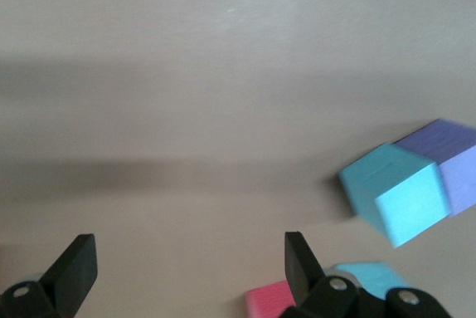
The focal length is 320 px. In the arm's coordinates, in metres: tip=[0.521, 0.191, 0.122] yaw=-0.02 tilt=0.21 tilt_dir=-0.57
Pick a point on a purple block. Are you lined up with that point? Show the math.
Purple block: pixel (445, 141)
Going straight down, the gripper lands at: (173, 155)
Gap right in the image ≈ 0.257 m
Gap up in the image ≈ 0.005 m
Image right, in the arm's axes = (cos(yaw), sin(yaw)) = (cos(-0.02), sin(-0.02)) = (1.000, -0.020)
Image up, in the arm's axes = (-sin(yaw), cos(yaw)) = (0.020, 1.000)
Move = gap right × image right + gap up × image up = 0.257 × (1.000, -0.020) + 0.005 × (0.020, 1.000) = (0.257, 0.000) m
New position = tip + move = (0.521, 0.191) + (0.257, 0.000) = (0.778, 0.191) m
Distance to move = √(0.257² + 0.000²) = 0.257 m
Lined up (within 0.02 m)? 0.257 ≥ 0.02, so no
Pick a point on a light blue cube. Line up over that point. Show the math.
Light blue cube: pixel (394, 187)
Going straight down, the gripper lands at: (173, 155)
Gap right in the image ≈ 0.186 m
Gap up in the image ≈ -0.025 m
Image right, in the arm's axes = (cos(yaw), sin(yaw)) = (cos(-0.02), sin(-0.02)) = (1.000, -0.020)
Image up, in the arm's axes = (-sin(yaw), cos(yaw)) = (0.020, 1.000)
Move = gap right × image right + gap up × image up = 0.186 × (1.000, -0.020) + (-0.025) × (0.020, 1.000) = (0.185, -0.029) m
New position = tip + move = (0.521, 0.191) + (0.185, -0.029) = (0.706, 0.162) m
Distance to move = √(0.185² + (-0.029)²) = 0.187 m
Lined up to begin with (within 0.02 m)? 0.187 ≥ 0.02, so no
